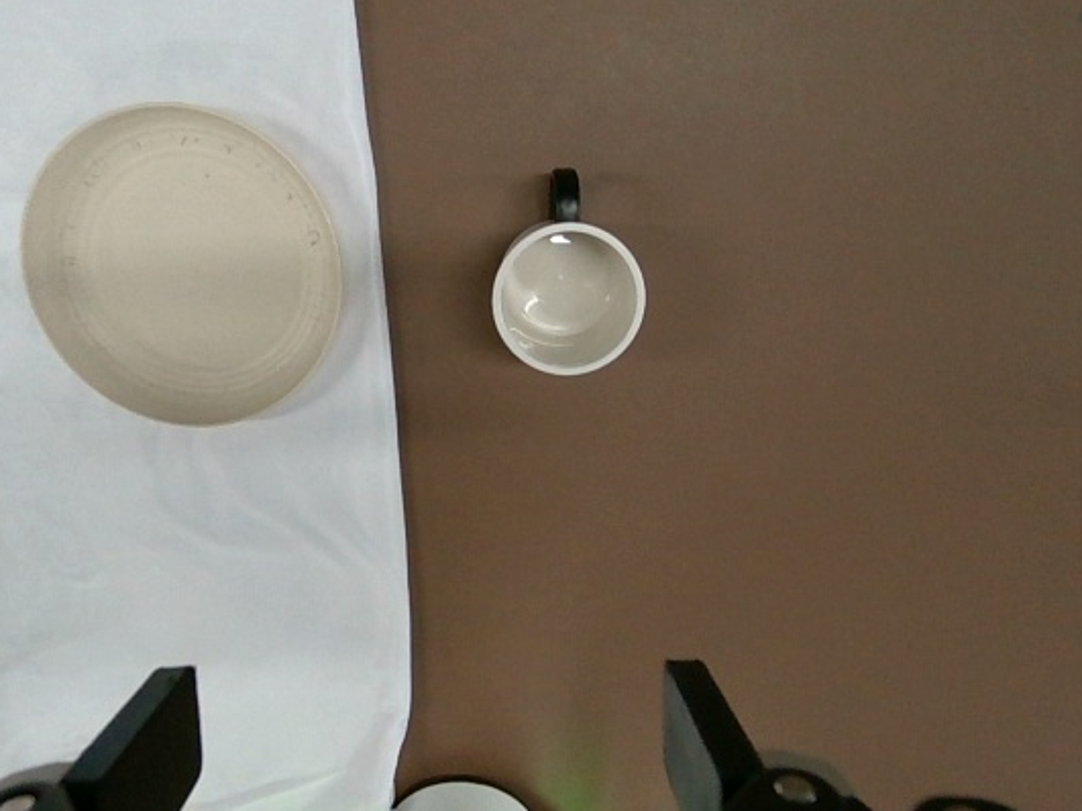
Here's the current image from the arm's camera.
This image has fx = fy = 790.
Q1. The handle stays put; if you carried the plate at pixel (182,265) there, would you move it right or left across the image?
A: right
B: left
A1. A

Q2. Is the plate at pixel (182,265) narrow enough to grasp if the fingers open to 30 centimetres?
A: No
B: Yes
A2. B

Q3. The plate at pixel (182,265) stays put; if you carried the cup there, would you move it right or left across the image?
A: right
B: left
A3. B

